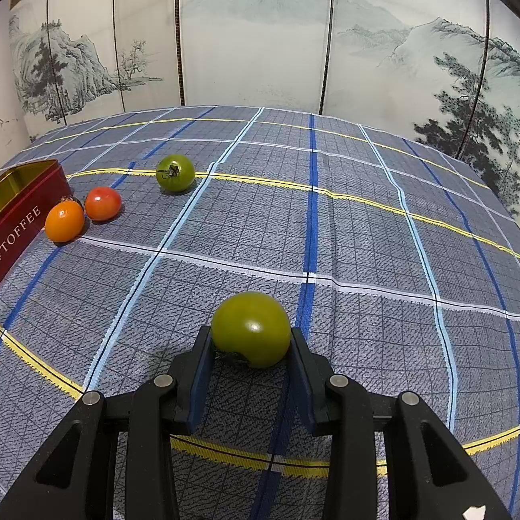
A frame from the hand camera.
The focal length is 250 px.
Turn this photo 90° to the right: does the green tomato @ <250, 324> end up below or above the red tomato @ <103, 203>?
below
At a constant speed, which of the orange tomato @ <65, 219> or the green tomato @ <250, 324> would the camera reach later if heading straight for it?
the orange tomato
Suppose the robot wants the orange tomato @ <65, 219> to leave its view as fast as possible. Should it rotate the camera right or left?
right
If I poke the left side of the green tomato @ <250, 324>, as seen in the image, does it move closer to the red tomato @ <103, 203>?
no
